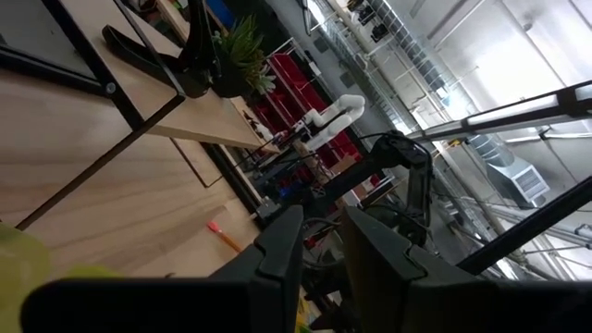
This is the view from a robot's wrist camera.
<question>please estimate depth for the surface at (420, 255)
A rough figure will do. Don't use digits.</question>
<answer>seven centimetres</answer>
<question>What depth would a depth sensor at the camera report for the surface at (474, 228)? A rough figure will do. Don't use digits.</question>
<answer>four hundred eighteen centimetres</answer>
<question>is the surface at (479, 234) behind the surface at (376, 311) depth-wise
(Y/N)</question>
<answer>Y</answer>
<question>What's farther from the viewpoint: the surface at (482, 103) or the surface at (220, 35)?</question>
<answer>the surface at (482, 103)</answer>
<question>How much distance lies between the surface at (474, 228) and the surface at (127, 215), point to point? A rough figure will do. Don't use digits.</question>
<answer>four hundred seventy-four centimetres</answer>
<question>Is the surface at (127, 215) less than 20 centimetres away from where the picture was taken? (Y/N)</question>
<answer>N</answer>
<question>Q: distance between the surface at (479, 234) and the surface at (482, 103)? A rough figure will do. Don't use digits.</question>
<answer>one hundred eighty-six centimetres</answer>
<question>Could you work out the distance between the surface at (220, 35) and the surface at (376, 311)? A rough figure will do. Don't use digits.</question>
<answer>fifty-three centimetres</answer>
